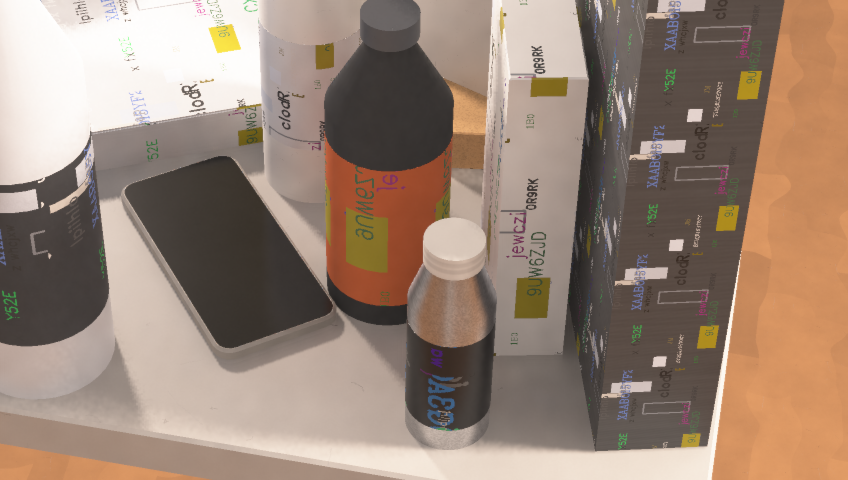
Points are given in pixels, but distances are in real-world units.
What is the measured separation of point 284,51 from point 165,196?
0.399ft

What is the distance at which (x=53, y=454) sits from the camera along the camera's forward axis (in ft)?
7.490

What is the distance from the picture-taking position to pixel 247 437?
3.536 ft

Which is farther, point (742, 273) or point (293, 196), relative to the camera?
point (742, 273)

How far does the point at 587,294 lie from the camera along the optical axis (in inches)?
42.57

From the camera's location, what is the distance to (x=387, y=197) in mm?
1073

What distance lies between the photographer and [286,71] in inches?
45.09

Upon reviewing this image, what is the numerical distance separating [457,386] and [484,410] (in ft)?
0.109

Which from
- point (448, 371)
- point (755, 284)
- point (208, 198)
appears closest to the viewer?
point (448, 371)

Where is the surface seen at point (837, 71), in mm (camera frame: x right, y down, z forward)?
(550, -224, 2794)

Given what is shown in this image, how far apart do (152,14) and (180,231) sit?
0.175 metres

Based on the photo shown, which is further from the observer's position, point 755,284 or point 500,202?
point 755,284

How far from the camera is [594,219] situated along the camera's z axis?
1.048 metres

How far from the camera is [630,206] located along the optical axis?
958 mm

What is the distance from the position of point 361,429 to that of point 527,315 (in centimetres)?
10.6

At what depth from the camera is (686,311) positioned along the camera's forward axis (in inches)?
39.72

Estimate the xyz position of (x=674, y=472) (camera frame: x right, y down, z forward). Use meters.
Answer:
(0.127, 0.118, 1.067)

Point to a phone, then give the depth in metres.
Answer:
(228,257), 1.162 metres
